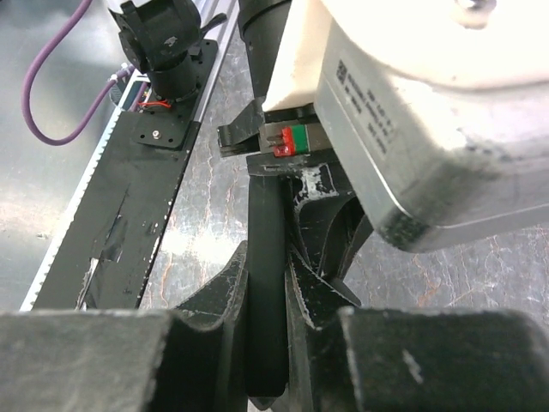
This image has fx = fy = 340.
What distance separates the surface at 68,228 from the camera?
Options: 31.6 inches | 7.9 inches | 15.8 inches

15.8 inches

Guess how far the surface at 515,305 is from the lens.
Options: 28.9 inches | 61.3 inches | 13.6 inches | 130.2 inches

13.6 inches

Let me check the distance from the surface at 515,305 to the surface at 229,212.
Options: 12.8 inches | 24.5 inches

12.8 inches

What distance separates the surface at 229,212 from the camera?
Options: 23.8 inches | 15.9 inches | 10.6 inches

15.9 inches

